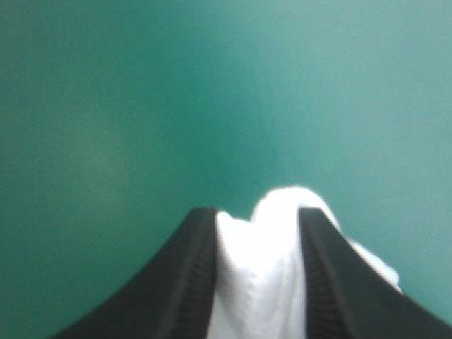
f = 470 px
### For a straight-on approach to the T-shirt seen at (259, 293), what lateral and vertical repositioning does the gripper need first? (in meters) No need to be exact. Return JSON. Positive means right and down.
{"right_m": 0.00, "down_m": 0.01}

